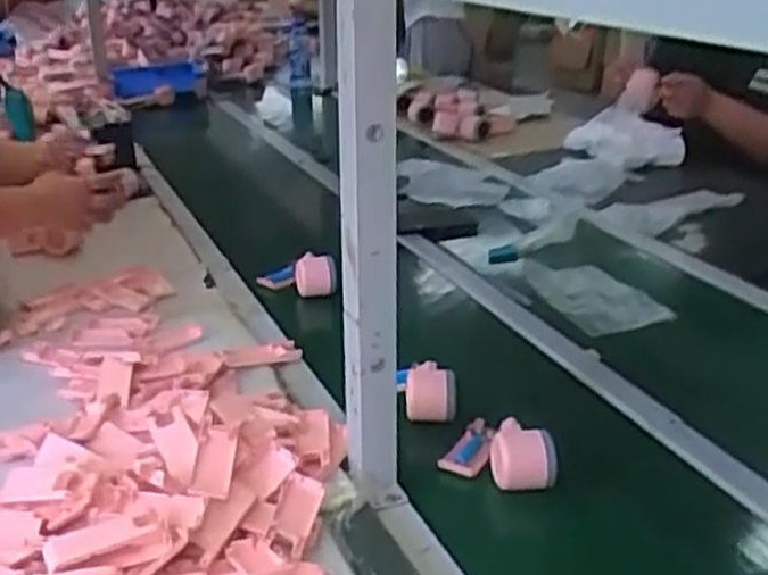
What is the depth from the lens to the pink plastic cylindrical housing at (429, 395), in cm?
106.6
